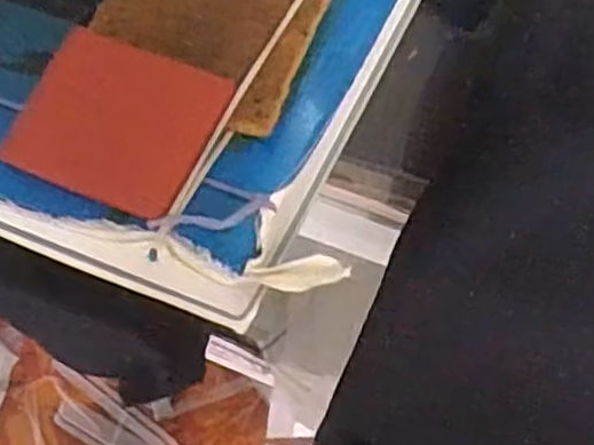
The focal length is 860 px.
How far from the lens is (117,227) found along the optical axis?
389mm

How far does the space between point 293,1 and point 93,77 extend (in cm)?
11.1

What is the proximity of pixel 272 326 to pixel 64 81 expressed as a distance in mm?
761

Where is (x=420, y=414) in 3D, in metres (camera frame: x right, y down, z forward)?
(0.073, 0.114, 0.508)

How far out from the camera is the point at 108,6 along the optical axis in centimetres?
46.1

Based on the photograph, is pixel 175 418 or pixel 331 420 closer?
pixel 331 420

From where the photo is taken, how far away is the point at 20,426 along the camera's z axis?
4.753 feet

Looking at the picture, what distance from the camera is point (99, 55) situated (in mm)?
423

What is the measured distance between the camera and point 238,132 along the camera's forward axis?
41.2 cm

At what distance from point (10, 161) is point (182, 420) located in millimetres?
1083

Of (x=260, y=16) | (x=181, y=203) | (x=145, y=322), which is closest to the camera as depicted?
(x=181, y=203)

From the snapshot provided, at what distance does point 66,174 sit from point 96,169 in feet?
0.05

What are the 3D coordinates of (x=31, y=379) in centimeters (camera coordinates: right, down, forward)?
(-46.9, 27.7, 148.9)

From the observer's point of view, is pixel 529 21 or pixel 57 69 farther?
pixel 529 21

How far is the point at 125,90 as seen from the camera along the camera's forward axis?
0.41 m

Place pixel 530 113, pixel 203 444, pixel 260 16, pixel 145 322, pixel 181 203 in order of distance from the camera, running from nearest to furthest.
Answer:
pixel 181 203
pixel 260 16
pixel 145 322
pixel 530 113
pixel 203 444

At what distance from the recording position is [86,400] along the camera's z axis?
1450mm

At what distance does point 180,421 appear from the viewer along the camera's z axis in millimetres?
1428

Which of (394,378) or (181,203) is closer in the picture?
(181,203)

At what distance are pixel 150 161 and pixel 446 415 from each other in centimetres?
24.1

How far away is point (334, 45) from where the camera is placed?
1.484 ft

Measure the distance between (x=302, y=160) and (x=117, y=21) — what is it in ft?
0.42

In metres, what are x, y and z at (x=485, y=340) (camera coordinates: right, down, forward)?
(0.117, 0.073, 0.534)
